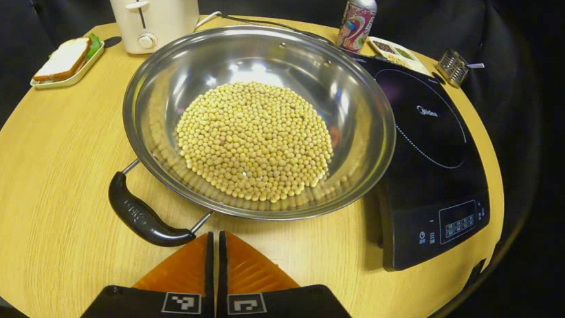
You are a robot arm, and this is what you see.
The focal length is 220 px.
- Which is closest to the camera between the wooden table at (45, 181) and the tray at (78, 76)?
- Of the two, the wooden table at (45, 181) and the tray at (78, 76), the one nearest the camera is the wooden table.
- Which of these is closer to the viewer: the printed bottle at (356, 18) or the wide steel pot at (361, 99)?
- When the printed bottle at (356, 18) and the wide steel pot at (361, 99) are compared by distance to the camera, the closer is the wide steel pot.
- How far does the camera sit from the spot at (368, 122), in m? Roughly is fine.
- In camera coordinates, the spot at (368, 122) has a depth of 0.22 metres.
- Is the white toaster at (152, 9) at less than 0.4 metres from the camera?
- yes
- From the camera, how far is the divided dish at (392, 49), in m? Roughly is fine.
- The z-distance from the camera to the divided dish at (392, 49) is 0.45 metres.
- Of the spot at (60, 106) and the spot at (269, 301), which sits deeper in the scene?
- For the spot at (60, 106) versus the spot at (269, 301), the deeper object is the spot at (60, 106).
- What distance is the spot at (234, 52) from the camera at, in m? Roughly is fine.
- The distance from the camera to the spot at (234, 52) is 0.25 metres.
